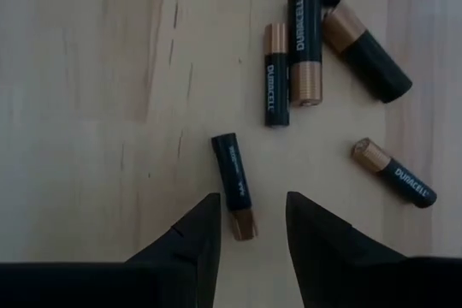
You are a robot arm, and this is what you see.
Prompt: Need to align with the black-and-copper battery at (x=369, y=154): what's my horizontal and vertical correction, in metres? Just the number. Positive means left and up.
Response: [-0.054, 0.014]

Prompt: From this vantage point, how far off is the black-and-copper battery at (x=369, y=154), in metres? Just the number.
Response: 0.120

